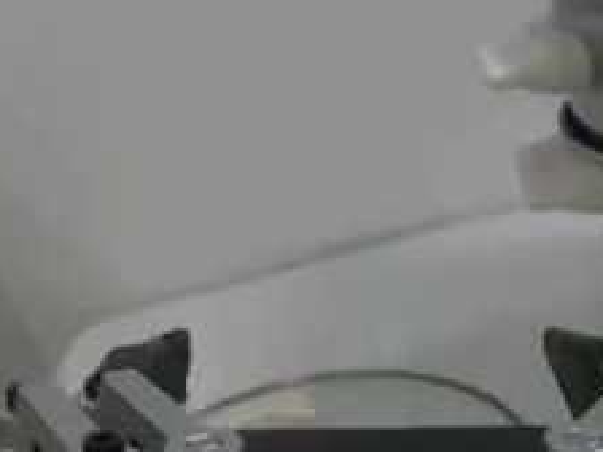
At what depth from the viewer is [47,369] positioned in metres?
0.852

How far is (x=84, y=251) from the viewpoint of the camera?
0.807 meters

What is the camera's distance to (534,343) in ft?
1.802

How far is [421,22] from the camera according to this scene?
714 millimetres

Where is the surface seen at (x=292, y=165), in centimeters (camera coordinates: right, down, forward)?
(-0.8, -5.3, 76.4)

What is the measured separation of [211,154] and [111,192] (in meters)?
0.097

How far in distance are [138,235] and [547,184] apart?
0.466 metres

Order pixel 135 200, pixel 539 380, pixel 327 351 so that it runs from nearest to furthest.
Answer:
1. pixel 539 380
2. pixel 327 351
3. pixel 135 200

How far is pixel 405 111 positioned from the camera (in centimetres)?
74.1

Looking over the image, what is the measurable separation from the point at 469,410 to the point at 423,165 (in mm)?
300

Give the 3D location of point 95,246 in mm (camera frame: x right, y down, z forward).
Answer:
(-185, 17, 804)

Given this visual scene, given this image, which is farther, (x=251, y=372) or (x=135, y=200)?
(x=135, y=200)

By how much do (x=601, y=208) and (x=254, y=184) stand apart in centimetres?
42.1

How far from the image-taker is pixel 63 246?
0.807 meters

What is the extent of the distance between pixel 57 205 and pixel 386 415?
402 millimetres

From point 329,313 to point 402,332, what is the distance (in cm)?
7.7

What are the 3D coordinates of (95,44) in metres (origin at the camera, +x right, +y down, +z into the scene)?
(-0.174, -0.154, 0.741)

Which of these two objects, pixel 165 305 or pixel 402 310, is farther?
pixel 165 305

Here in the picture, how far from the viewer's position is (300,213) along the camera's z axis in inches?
30.70

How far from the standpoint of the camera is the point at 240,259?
31.39 inches

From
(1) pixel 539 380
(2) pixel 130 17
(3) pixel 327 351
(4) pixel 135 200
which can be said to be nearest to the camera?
(1) pixel 539 380

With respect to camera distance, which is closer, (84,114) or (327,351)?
(327,351)

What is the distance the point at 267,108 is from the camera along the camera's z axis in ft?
2.456
